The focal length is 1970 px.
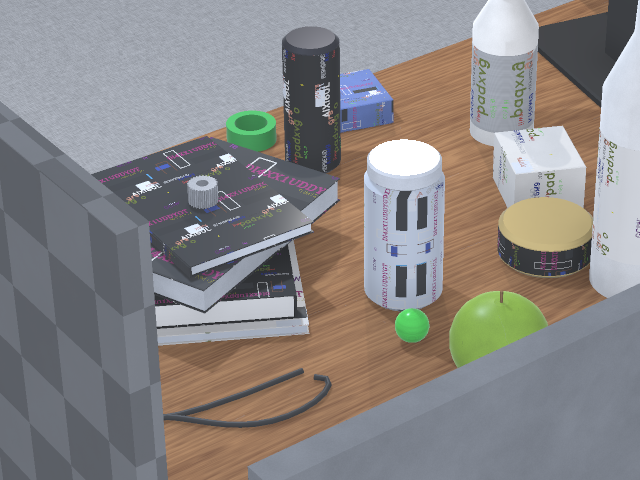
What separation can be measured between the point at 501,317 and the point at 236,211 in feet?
0.887

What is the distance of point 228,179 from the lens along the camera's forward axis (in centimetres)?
172.2

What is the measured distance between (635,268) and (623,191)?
0.074 meters

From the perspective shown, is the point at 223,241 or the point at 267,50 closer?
the point at 223,241

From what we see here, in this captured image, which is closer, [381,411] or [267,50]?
[381,411]

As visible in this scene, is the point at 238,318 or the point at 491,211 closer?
the point at 238,318

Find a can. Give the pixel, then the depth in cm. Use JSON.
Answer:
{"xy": [312, 98], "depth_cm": 180.6}

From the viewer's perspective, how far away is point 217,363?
1609mm

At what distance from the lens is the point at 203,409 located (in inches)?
61.16

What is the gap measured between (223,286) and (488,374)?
0.586 m

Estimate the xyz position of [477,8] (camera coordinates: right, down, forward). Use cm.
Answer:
(29.1, -42.7, 363.5)

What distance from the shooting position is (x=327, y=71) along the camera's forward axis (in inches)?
70.71

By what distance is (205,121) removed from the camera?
10.813ft

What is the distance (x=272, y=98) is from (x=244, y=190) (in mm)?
1664

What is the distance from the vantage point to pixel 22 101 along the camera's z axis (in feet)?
11.035

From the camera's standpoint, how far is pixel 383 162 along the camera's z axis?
1.610 metres

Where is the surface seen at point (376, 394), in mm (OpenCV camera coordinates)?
(45, 123, 1571)

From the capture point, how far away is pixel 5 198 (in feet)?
3.721

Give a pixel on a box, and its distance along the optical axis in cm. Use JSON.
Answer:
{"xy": [538, 165], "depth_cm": 176.8}
